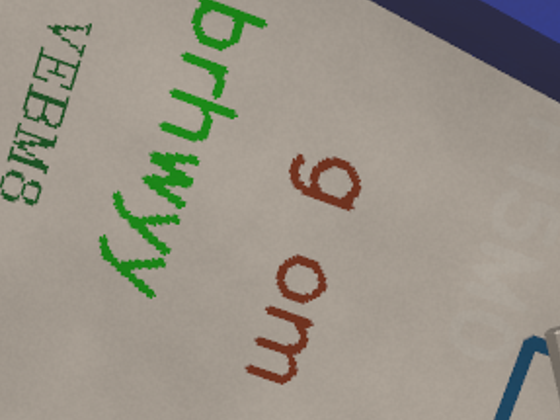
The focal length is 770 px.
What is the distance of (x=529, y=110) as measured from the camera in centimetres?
15.8

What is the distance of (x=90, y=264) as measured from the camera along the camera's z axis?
0.558 feet

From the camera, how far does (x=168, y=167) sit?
16.8 centimetres

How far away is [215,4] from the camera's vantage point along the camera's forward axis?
16.7 cm

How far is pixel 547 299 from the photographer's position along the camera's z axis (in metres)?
0.157

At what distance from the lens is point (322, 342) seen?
0.537ft
